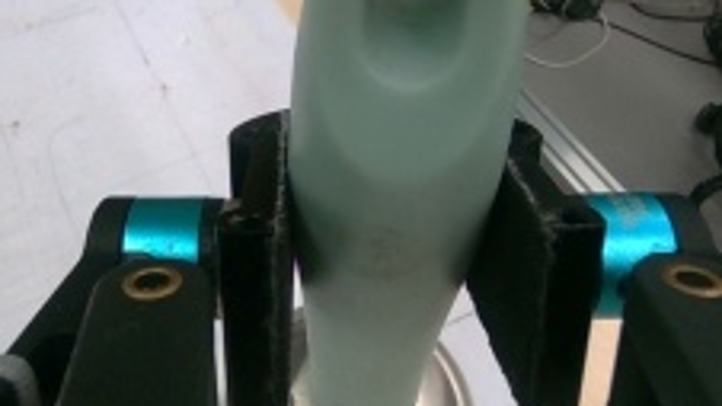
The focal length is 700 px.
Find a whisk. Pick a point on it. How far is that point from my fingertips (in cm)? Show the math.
Where the fingertips would meet: pixel (361, 183), depth ≈ 11.2 cm
Whisk: pixel (407, 43), depth ≈ 7.6 cm
Forward = object depth - fingertip depth = 7.6 - 11.2 = -3.6 cm
Right of the fingertips ≈ 0.2 cm
Down from the fingertips ≈ -1.7 cm
Straight-line distance = √(forward² + right² + down²) = √((-3.6)² + 0.2² + (-1.7)²) = 4.0 cm
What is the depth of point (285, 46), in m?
0.600
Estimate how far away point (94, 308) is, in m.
0.066
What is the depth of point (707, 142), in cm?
136.9
